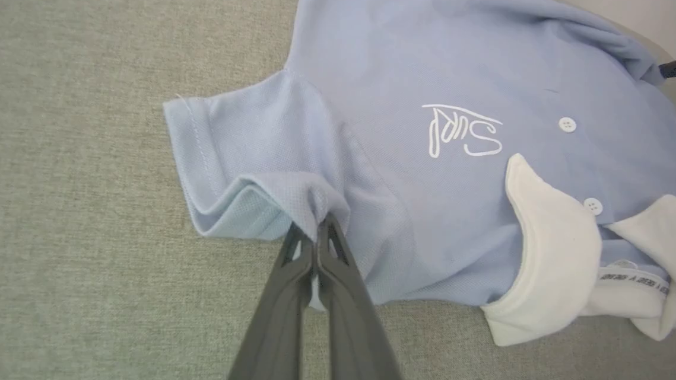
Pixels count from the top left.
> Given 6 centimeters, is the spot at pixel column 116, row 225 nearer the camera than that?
nope
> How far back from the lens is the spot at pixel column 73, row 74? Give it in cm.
13.5 centimeters
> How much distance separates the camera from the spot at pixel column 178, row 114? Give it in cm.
13.7 centimeters
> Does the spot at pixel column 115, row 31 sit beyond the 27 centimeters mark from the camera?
nope
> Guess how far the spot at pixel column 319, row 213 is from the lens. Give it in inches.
3.8 inches
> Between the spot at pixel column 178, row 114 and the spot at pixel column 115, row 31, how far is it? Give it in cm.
6.8 centimeters
